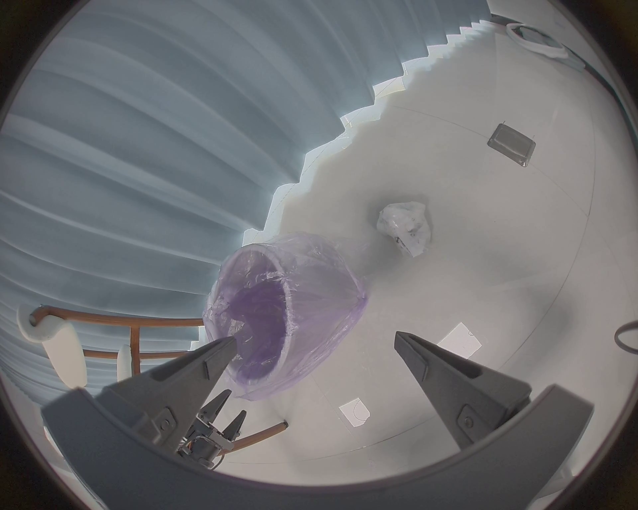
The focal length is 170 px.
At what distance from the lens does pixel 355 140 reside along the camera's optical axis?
1.643 ft

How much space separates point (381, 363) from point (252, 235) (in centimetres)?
63.6

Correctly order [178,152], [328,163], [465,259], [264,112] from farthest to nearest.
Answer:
1. [328,163]
2. [264,112]
3. [178,152]
4. [465,259]

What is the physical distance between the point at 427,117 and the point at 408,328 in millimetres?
584

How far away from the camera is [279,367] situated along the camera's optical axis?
7.60 inches

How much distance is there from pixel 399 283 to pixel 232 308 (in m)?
0.338

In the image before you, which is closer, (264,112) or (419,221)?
(419,221)

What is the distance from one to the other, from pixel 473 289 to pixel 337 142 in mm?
588

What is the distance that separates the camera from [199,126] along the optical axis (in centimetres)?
32.6

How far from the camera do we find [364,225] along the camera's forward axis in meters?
0.429

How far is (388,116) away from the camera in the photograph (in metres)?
0.445

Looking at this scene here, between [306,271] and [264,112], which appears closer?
[306,271]

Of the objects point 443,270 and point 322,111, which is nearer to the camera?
point 443,270

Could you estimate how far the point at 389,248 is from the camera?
0.380m

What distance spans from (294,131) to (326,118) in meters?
0.114

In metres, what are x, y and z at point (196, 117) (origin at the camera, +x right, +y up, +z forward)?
(-0.297, 0.337, 0.293)

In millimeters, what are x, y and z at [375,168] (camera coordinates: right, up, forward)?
(164, 245, 442)

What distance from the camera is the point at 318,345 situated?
0.228 meters

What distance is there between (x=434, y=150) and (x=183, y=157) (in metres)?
0.668

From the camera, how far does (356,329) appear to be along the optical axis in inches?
15.01

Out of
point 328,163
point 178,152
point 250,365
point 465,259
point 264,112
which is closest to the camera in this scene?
point 250,365

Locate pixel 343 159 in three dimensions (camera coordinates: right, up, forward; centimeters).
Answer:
(8.2, 31.0, 51.2)

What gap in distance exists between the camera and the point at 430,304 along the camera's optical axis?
304 millimetres
